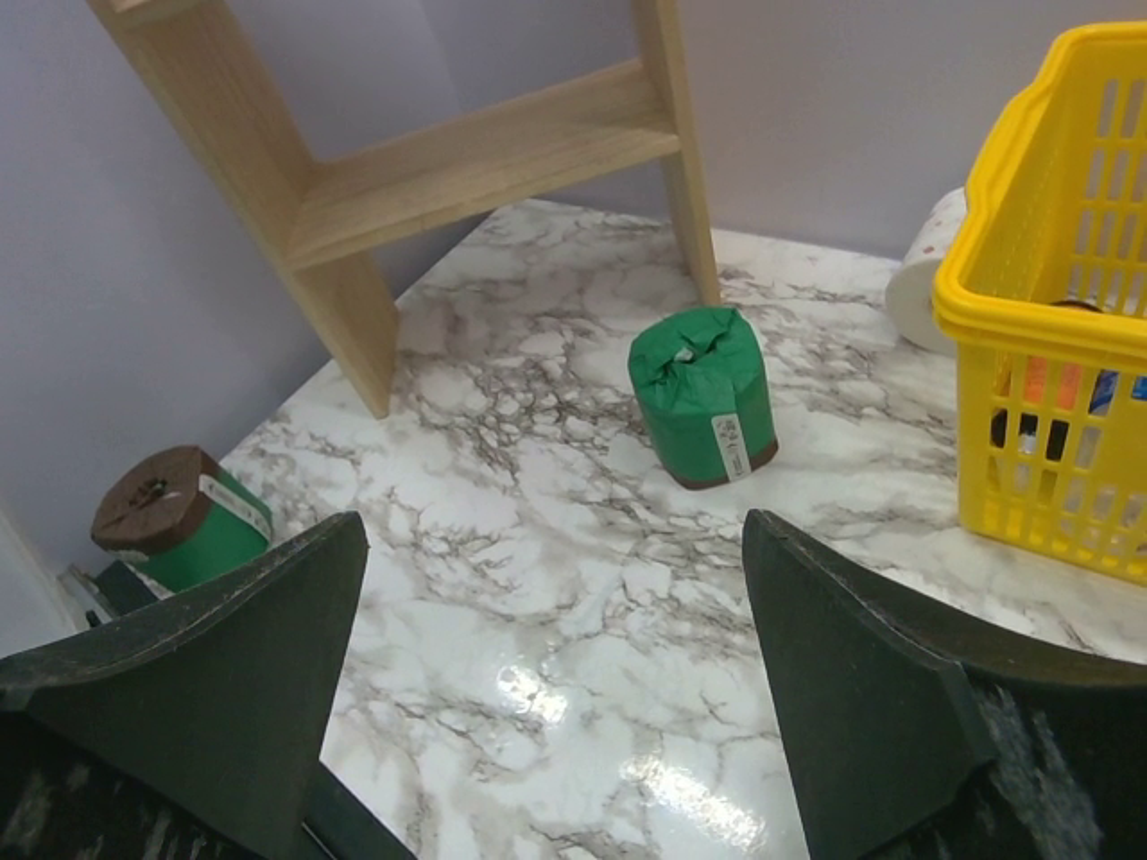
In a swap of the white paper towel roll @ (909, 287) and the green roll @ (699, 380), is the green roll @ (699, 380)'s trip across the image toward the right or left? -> right
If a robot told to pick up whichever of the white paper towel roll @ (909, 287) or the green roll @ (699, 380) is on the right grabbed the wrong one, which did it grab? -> the green roll
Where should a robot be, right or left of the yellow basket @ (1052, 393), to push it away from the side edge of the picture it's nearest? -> right
